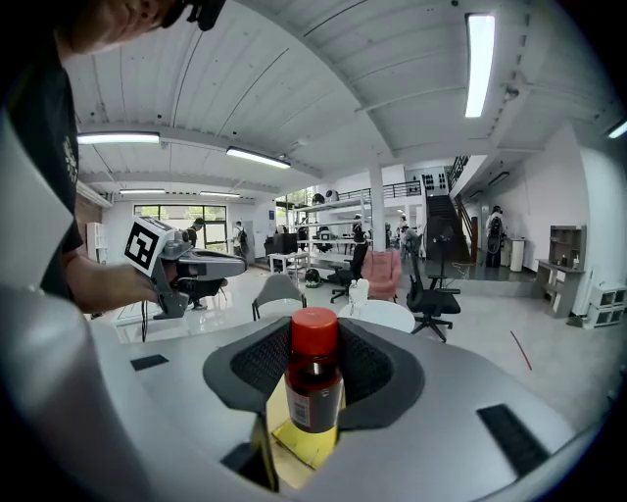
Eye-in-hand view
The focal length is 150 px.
For this image, determine the depth of the surface at (442, 301).
(1) 4.29 m
(2) 2.79 m
(3) 1.17 m
(4) 1.81 m
3
For this image, determine the depth of the surface at (433, 306).
(1) 1.95 m
(2) 4.93 m
(3) 3.10 m
(4) 1.23 m
4
For this image, determine the depth of the surface at (429, 150).
(1) 0.40 m
(2) 0.70 m
(3) 2.12 m
(4) 1.22 m
3
For this image, determine the depth of the surface at (336, 134).
(1) 1.38 m
(2) 2.19 m
2
